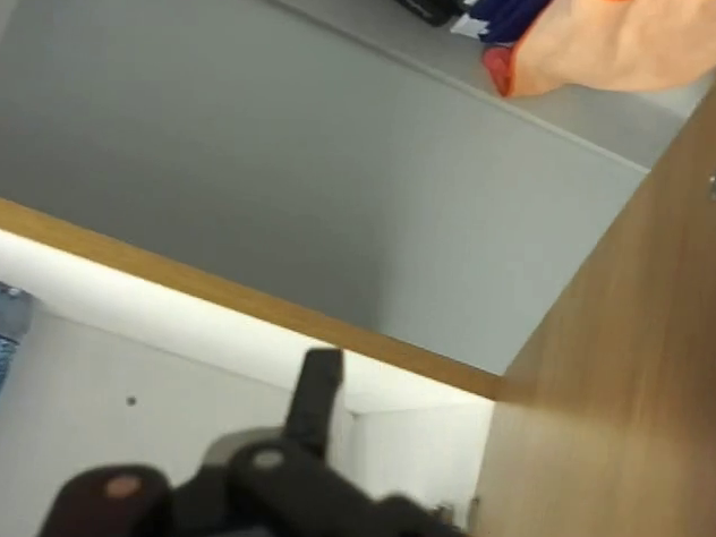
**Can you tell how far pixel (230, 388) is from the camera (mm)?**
About 761 millimeters

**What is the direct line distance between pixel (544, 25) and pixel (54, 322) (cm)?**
About 54.2 centimeters

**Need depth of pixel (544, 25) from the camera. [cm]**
About 82.9 centimeters

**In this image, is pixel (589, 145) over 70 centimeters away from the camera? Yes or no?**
Yes

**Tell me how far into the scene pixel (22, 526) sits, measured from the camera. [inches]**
About 26.9 inches

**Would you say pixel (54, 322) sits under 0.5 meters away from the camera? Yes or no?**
No

